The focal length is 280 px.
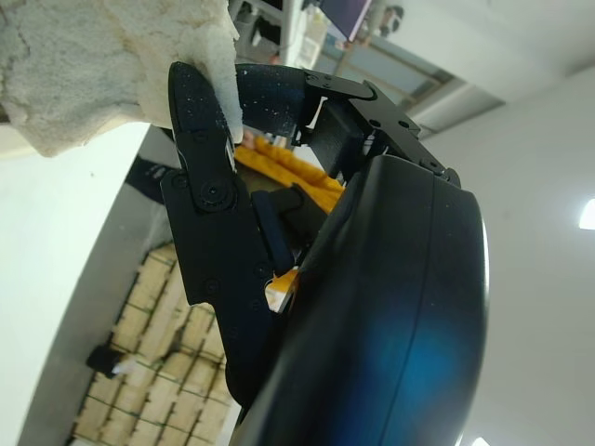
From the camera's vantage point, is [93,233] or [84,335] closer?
[93,233]

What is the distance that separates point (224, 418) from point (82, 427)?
1.550 metres

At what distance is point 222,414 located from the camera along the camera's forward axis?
3037 mm

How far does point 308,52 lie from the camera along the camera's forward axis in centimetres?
155.4

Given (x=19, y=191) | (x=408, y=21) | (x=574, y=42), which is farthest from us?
(x=408, y=21)

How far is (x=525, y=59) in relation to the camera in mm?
2604

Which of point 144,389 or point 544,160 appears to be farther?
point 144,389

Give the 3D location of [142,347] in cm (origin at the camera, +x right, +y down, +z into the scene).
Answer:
(-159.8, 143.9, 308.2)

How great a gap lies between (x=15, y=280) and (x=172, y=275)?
118.79 inches

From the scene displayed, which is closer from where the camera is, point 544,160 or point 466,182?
point 544,160

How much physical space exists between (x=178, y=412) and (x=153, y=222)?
2.098 metres

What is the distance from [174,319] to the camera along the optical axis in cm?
321.7

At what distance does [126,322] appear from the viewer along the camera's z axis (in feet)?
10.163

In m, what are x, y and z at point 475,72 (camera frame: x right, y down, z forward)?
(2.064, -1.600, 3.022)

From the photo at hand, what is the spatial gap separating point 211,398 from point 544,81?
4.770 metres

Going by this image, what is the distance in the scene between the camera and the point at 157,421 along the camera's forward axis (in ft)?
9.898

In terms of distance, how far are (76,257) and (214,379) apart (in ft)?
10.990

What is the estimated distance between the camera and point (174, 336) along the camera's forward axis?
333.5 centimetres

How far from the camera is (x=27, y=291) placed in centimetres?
40.6

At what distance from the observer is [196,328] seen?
3526 millimetres

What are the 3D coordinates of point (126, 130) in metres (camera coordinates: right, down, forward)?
(-0.277, -0.152, 0.482)

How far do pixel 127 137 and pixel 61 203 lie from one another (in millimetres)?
158

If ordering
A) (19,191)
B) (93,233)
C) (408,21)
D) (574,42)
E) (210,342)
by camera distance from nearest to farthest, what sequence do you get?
1. (19,191)
2. (93,233)
3. (574,42)
4. (408,21)
5. (210,342)
